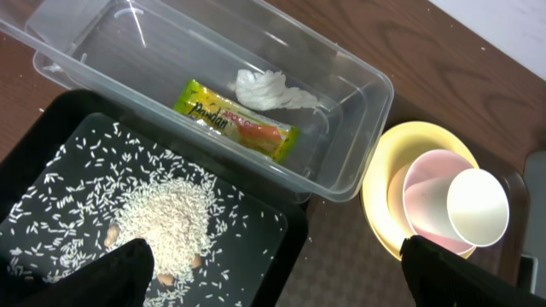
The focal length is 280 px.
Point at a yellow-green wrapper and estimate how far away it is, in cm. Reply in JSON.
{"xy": [266, 136], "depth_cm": 31.0}
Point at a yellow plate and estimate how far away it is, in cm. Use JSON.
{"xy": [412, 137], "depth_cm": 36.7}
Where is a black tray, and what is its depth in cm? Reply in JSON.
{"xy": [69, 115], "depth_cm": 27.4}
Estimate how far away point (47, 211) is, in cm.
26.3
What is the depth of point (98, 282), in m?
0.07
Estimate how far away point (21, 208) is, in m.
0.26
